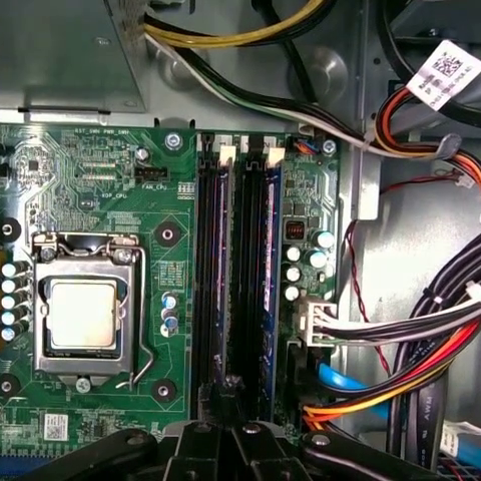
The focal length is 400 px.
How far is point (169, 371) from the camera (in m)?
0.19
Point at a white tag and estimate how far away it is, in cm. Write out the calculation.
Pixel: (451, 67)
Endpoints: (426, 60), (461, 89)
Size in pixels = sqrt((461 - 426)^2 + (89 - 60)^2) = 45 px
True size: about 1.3 cm
Depth = focal length * true size / size in pixels = 400 * 1.3 / 45 = 11.6 cm
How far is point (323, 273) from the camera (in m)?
0.19
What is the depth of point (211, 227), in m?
0.18
